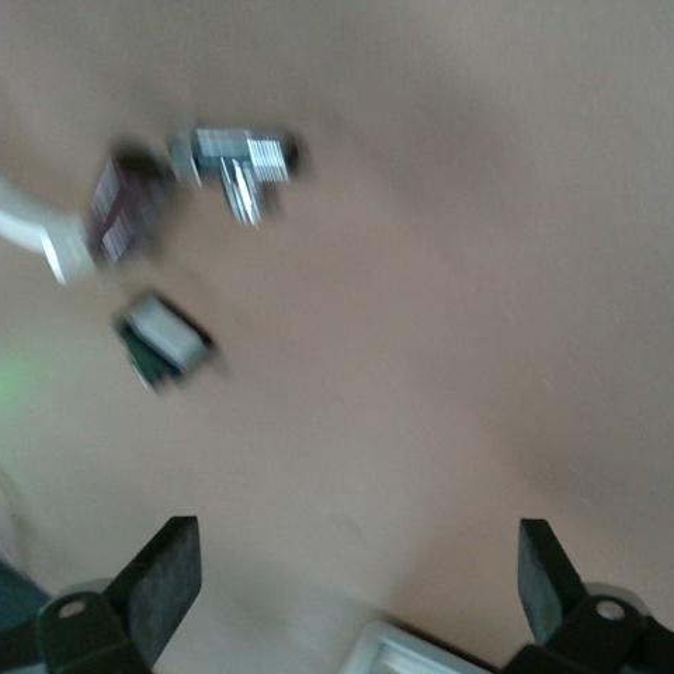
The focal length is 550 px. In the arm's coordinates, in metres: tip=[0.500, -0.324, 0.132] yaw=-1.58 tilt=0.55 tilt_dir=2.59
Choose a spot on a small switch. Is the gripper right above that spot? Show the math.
Small switch: at (166, 339)
Where the gripper would land: (452, 330)
Error right in the image ≈ -0.168 m
Error up in the image ≈ -0.024 m
Image right, in the arm's axes = (cos(yaw), sin(yaw)) = (cos(-1.58), sin(-1.58)) = (-0.009, -1.000)
Image up, in the arm's axes = (-sin(yaw), cos(yaw)) = (1.000, -0.009)
Move = error right × image right + error up × image up = -0.168 × (-0.009, -1.000) + (-0.024) × (1.000, -0.009) = (-0.022, 0.168) m
New position = tip + move = (0.500, -0.324) + (-0.022, 0.168) = (0.478, -0.156) m
Length of the move = √((-0.022)² + 0.168²) = 0.169 m
Lined up (within 0.02 m)? 0.169 ≥ 0.02, so no
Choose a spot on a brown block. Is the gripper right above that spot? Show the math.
Brown block: at (124, 211)
Where the gripper would land: (452, 330)
Error right in the image ≈ -0.165 m
Error up in the image ≈ 0.056 m
Image right, in the arm's axes = (cos(yaw), sin(yaw)) = (cos(-1.58), sin(-1.58)) = (-0.009, -1.000)
Image up, in the arm's axes = (-sin(yaw), cos(yaw)) = (1.000, -0.009)
Move = error right × image right + error up × image up = -0.165 × (-0.009, -1.000) + 0.056 × (1.000, -0.009) = (0.057, 0.164) m
New position = tip + move = (0.500, -0.324) + (0.057, 0.164) = (0.557, -0.160) m
Length of the move = √(0.057² + 0.164²) = 0.174 m
Lined up (within 0.02 m)? 0.174 ≥ 0.02, so no
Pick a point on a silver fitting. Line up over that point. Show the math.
Silver fitting: at (238, 160)
Where the gripper would land: (452, 330)
Error right in the image ≈ -0.097 m
Error up in the image ≈ 0.083 m
Image right, in the arm's axes = (cos(yaw), sin(yaw)) = (cos(-1.58), sin(-1.58)) = (-0.009, -1.000)
Image up, in the arm's axes = (-sin(yaw), cos(yaw)) = (1.000, -0.009)
Move = error right × image right + error up × image up = -0.097 × (-0.009, -1.000) + 0.083 × (1.000, -0.009) = (0.084, 0.096) m
New position = tip + move = (0.500, -0.324) + (0.084, 0.096) = (0.584, -0.228) m
Length of the move = √(0.084² + 0.096²) = 0.128 m
Lined up already (within 0.02 m)? 0.128 ≥ 0.02, so no
